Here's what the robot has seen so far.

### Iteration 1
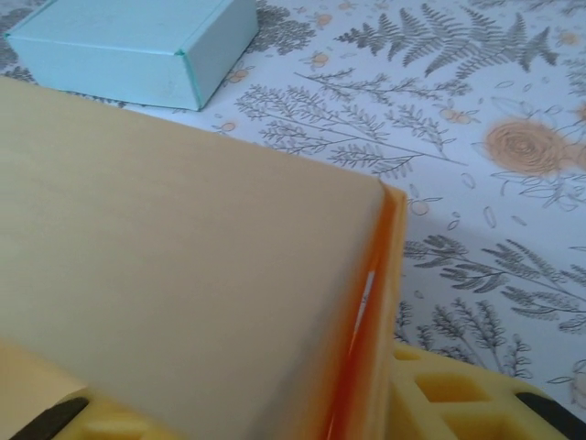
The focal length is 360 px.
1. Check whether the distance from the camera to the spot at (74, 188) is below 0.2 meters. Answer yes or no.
Yes
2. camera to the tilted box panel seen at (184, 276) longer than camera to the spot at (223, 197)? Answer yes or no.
No

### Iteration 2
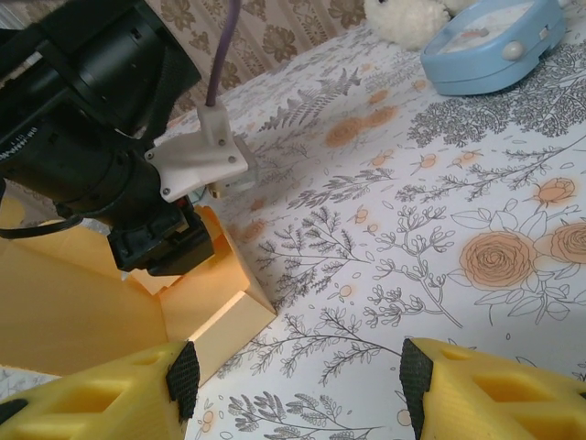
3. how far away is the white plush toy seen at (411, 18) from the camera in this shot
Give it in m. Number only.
0.373
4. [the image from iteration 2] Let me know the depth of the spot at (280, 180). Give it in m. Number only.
0.392
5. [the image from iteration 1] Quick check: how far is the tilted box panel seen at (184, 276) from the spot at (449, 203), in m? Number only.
0.156

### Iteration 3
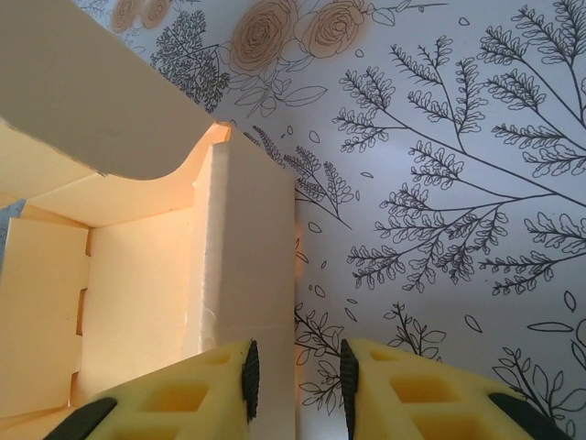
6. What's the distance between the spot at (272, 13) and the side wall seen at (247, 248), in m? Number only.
0.125

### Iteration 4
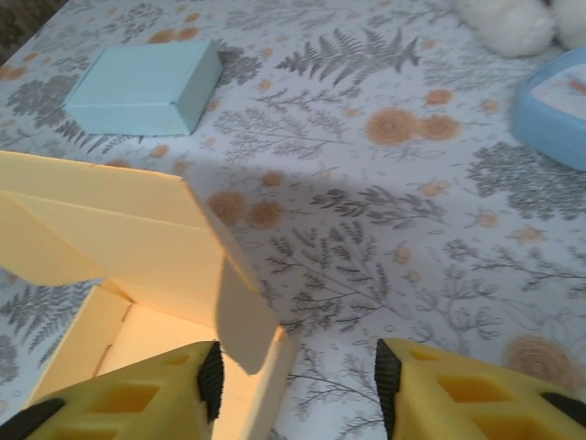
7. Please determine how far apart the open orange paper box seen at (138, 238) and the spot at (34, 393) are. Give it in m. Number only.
0.156
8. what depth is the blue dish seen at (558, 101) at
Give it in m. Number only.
0.265
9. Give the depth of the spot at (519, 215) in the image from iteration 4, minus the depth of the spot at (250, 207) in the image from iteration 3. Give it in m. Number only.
0.150
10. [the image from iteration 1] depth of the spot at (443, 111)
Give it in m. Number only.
0.227
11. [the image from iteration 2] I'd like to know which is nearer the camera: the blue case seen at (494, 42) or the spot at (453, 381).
spot at (453, 381)
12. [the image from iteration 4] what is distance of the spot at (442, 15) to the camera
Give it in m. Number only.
0.394
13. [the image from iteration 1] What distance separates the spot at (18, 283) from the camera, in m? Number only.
0.072
